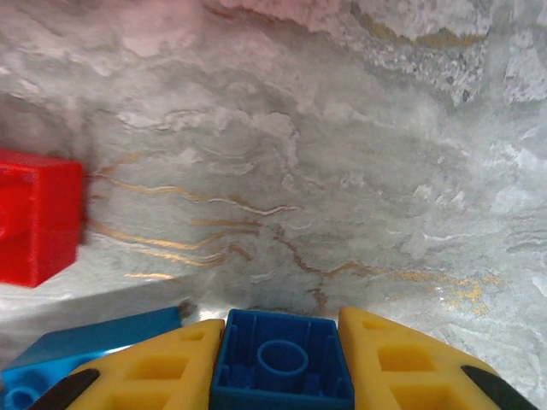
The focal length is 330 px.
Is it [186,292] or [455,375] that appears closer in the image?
[455,375]

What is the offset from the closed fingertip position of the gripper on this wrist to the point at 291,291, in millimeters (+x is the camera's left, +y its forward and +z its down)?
(-5, 17, -7)

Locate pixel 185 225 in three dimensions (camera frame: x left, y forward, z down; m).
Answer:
(0.028, 0.106, 0.007)

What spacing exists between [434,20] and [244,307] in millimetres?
105

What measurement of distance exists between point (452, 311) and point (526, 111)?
67 mm

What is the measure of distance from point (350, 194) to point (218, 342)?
0.058m

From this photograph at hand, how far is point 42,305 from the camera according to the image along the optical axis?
112 millimetres

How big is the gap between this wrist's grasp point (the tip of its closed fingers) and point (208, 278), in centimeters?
3.0

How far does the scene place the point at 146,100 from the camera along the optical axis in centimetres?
9.9

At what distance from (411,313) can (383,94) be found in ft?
0.236

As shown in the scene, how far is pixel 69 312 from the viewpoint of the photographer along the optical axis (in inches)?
4.42

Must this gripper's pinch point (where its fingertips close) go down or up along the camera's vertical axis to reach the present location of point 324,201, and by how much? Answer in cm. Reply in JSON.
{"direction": "up", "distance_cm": 3.7}

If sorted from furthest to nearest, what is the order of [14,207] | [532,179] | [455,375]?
1. [532,179]
2. [14,207]
3. [455,375]

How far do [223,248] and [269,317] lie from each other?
3.1cm

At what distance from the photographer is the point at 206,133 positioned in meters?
0.101

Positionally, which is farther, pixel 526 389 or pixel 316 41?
pixel 526 389

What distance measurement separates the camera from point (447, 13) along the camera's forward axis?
0.094m

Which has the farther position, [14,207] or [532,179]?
[532,179]

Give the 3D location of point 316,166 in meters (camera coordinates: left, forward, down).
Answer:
(-0.013, 0.103, -0.012)

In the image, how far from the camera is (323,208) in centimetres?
10.5

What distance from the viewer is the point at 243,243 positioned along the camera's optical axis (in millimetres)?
107

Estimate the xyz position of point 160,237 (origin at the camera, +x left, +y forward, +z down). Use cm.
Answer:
(3.7, 10.7, 1.0)

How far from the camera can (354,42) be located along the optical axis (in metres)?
0.096

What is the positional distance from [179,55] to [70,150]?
1.76 inches

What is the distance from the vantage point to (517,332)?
0.372 feet

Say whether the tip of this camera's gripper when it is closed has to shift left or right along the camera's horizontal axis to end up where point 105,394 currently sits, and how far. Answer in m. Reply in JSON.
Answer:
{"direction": "left", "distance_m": 0.029}

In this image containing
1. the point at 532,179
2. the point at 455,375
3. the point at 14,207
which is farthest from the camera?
the point at 532,179
